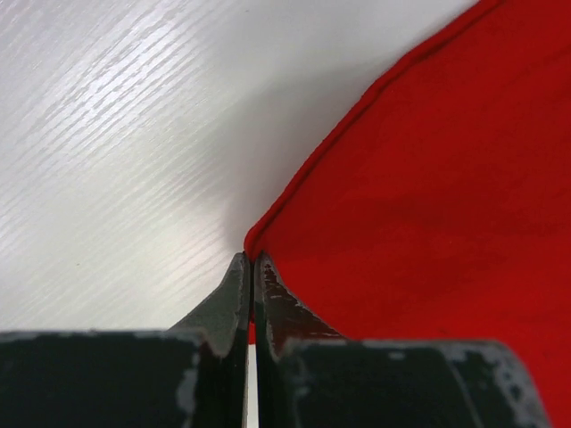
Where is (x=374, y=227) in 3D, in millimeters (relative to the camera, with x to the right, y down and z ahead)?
(40, 6, 177)

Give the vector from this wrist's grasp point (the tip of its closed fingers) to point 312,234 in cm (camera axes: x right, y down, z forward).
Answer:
(2.5, -1.0, 2.8)

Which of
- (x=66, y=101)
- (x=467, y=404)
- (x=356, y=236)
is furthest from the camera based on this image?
(x=356, y=236)

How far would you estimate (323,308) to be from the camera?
0.626 feet

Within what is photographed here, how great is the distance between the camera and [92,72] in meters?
0.15

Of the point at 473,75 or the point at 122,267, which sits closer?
the point at 473,75

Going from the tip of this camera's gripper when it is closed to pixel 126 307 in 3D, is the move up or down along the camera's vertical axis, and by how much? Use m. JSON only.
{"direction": "down", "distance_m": 0.028}

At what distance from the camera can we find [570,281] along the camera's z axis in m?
0.20

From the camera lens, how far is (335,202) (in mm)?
172

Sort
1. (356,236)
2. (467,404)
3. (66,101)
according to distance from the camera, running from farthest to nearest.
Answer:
(356,236) > (66,101) > (467,404)

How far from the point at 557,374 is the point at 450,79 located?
17.7 cm

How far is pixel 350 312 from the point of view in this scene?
0.634 feet

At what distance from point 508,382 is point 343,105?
0.482ft

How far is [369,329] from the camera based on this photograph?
0.20m

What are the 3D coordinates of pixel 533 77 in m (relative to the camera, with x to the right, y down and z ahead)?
(0.098, -0.054, 0.160)

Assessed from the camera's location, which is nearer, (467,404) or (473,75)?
(467,404)

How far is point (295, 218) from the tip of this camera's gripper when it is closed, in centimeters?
3.6

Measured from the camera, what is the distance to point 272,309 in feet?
0.30

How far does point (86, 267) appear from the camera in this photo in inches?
7.03

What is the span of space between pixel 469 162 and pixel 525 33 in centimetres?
5.2

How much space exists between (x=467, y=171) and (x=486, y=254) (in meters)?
0.04

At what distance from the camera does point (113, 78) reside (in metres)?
0.15

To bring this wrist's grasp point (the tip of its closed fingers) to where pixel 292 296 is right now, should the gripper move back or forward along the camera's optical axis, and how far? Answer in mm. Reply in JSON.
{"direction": "back", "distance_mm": 48}

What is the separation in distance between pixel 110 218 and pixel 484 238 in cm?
17.3

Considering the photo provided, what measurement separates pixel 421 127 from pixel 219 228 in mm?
98

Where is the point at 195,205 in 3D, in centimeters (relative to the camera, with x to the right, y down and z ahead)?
(-4.1, -0.4, 17.4)

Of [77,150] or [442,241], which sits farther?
[442,241]
